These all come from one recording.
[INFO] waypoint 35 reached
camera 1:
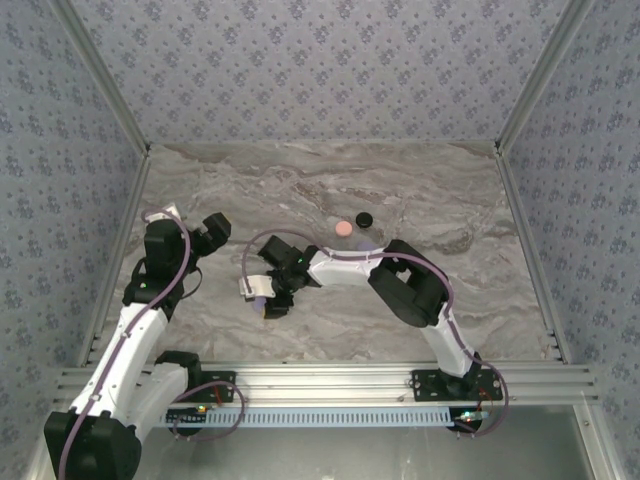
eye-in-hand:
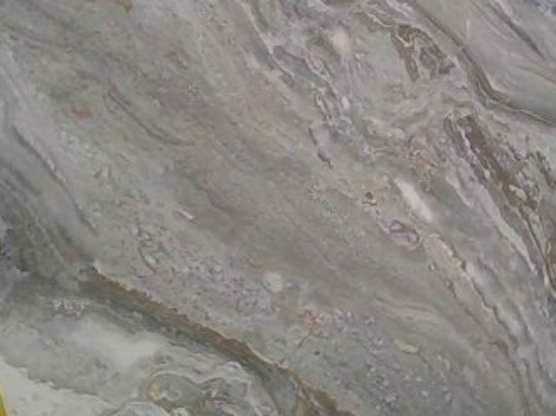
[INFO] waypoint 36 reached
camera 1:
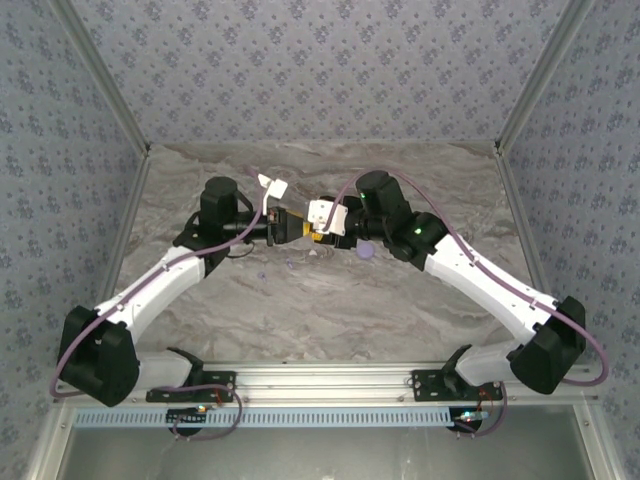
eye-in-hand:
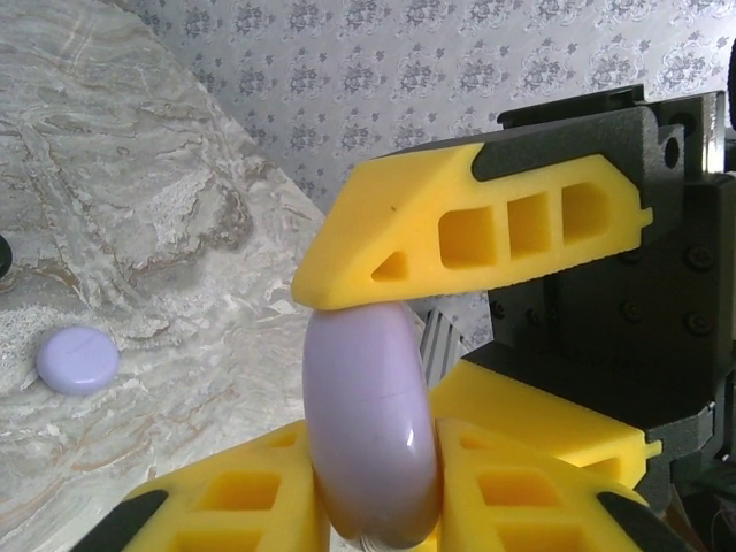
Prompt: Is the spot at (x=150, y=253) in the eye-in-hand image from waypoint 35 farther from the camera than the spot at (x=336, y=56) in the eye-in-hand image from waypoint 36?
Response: no

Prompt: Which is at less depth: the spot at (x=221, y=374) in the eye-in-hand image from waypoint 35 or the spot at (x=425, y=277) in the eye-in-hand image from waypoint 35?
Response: spot at (x=221, y=374) in the eye-in-hand image from waypoint 35

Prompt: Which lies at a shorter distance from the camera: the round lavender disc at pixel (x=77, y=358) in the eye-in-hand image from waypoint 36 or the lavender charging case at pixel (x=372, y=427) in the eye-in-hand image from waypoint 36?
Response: lavender charging case

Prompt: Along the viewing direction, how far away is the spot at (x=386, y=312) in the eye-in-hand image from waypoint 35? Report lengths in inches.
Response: 13.9

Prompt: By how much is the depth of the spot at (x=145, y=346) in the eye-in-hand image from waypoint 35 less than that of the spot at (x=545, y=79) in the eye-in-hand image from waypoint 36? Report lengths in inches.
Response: 13.0

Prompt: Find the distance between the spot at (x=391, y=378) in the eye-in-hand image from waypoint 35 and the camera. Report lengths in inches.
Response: 13.3

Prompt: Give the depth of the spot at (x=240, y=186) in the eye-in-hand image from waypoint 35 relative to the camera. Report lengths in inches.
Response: 13.3

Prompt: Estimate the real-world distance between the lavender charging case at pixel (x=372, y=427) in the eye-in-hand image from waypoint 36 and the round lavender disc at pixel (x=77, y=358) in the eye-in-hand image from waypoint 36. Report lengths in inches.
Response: 12.4

